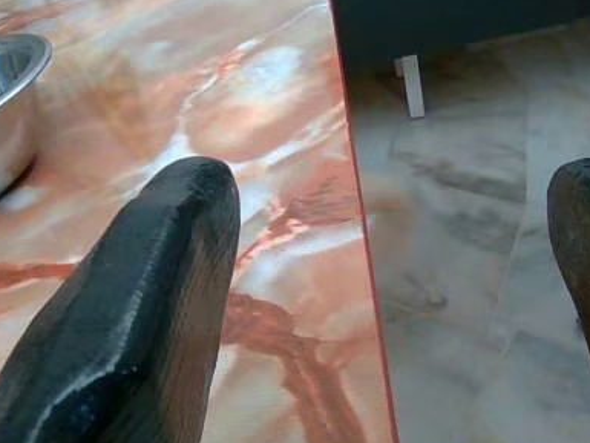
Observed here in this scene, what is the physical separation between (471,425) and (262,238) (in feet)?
2.870

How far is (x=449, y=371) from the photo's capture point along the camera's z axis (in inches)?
41.38

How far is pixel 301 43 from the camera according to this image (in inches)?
11.82

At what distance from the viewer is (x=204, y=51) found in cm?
32.6

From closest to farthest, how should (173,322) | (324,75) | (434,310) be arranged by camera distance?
(173,322) → (324,75) → (434,310)

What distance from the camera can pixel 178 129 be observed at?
0.845 feet

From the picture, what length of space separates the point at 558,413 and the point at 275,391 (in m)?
0.922

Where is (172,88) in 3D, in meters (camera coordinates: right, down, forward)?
(-0.060, -0.065, 0.295)

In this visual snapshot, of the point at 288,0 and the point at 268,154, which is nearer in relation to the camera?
the point at 268,154

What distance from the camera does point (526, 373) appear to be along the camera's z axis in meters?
1.005

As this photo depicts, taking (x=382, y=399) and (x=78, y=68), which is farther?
(x=78, y=68)

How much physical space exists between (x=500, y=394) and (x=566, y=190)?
97.9 cm

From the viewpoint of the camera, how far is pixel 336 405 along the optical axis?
0.134 metres

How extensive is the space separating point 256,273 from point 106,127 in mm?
136

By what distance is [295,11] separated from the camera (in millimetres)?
340

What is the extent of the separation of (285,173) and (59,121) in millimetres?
139

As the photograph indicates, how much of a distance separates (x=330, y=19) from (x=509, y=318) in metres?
0.918

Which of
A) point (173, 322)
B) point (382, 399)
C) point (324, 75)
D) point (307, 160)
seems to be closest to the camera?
point (173, 322)

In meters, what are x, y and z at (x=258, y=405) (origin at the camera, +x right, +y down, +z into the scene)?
(-0.009, 0.041, 0.139)

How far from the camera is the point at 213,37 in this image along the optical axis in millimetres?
337

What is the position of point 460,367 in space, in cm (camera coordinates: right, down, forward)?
(28.0, 24.7, 105.1)

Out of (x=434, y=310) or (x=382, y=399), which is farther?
(x=434, y=310)

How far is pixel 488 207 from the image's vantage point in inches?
52.98
